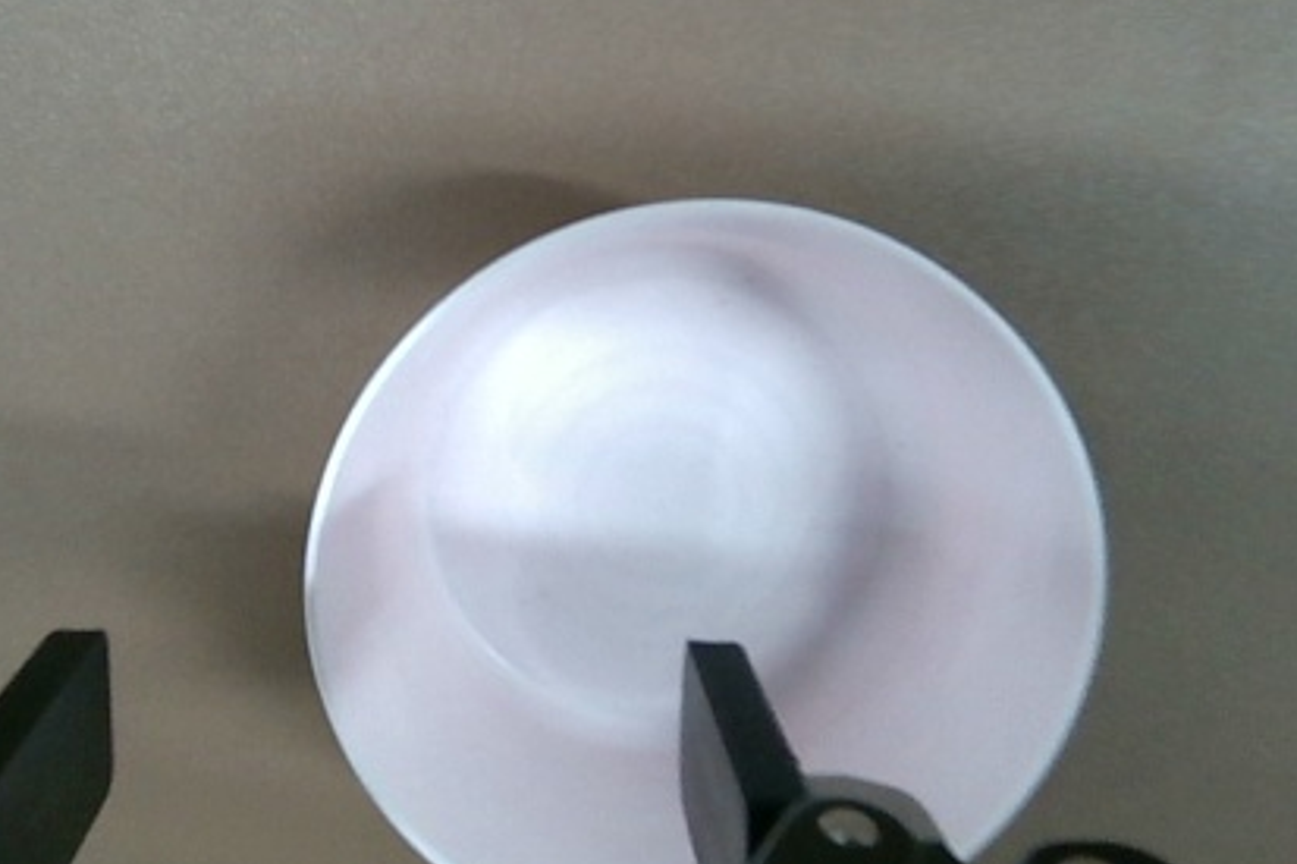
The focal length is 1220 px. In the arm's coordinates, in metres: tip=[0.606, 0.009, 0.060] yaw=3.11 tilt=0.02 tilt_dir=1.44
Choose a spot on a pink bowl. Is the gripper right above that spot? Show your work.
Pink bowl: at (714, 541)
Going straight down, the gripper lands at: (413, 599)
Gap right in the picture ≈ 0.056 m
Gap up in the picture ≈ 0.004 m
Picture right, in the arm's axes = (cos(yaw), sin(yaw)) = (cos(3.11), sin(3.11)) = (-1.000, 0.032)
Picture up, in the arm's axes = (-sin(yaw), cos(yaw)) = (-0.032, -1.000)
Move = gap right × picture right + gap up × picture up = 0.056 × (-1.000, 0.032) + 0.004 × (-0.032, -1.000) = (-0.056, -0.002) m
Target = tip + move = (0.606, 0.009) + (-0.056, -0.002) = (0.550, 0.007) m
Distance to move = √((-0.056)² + (-0.002)²) = 0.056 m
Lined up (within 0.02 m)? 0.056 ≥ 0.02, so no
